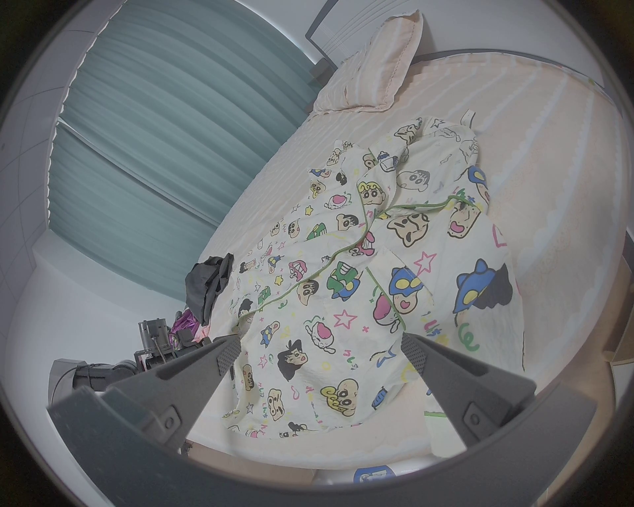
Of the surface at [358, 104] and the surface at [275, 155], the one farther from the camera is the surface at [275, 155].
Of the surface at [212, 367] and the surface at [293, 287], the one farther from the camera is the surface at [293, 287].
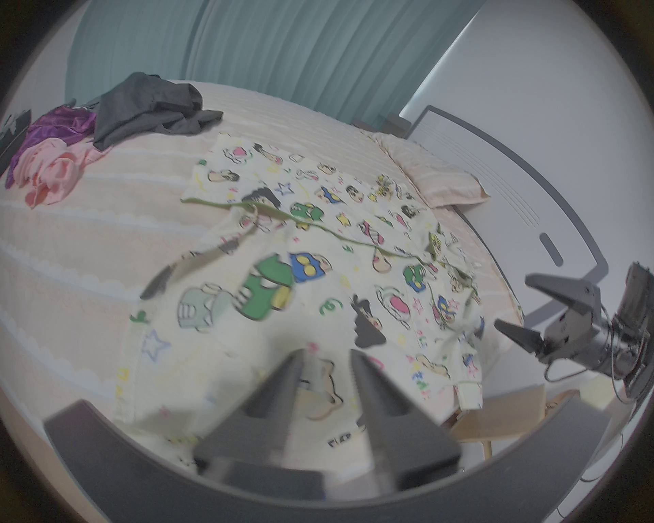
Of the surface at [211, 122] and the surface at [476, 262], the one farther from the camera is the surface at [476, 262].
Of the surface at [328, 350] and the surface at [468, 184], the one farther from the camera is the surface at [468, 184].
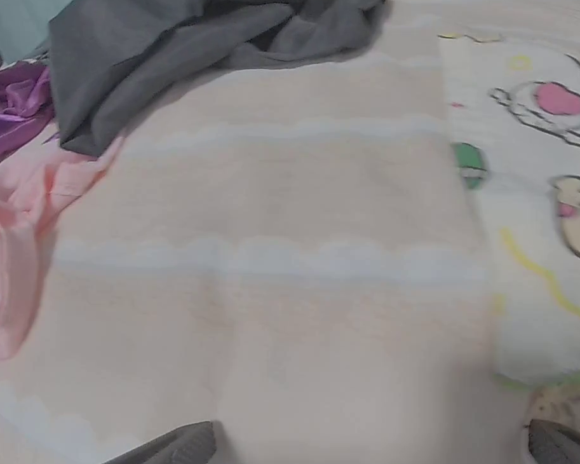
Of the surface at [425, 129] and the surface at [382, 4], the one farther from the camera is the surface at [382, 4].
Of the surface at [378, 107] and the surface at [404, 241], the one farther from the camera is the surface at [378, 107].
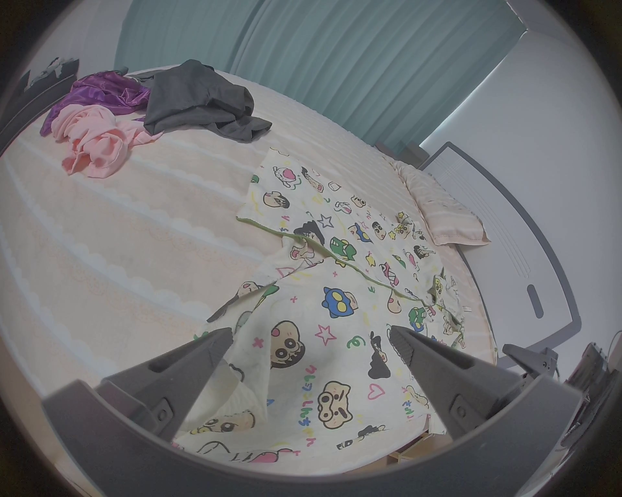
Of the surface at [307, 197] and the surface at [236, 280], the one farther from the camera is the surface at [307, 197].
Of the surface at [267, 288] and the surface at [203, 301], the one farther from the camera is the surface at [267, 288].
